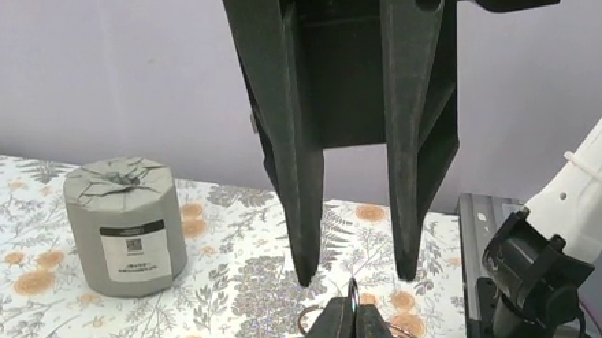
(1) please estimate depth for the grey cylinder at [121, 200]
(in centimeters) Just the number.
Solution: 51.8
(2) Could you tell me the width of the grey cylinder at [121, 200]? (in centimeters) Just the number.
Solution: 10.2
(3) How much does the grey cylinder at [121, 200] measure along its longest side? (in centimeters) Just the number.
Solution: 14.9
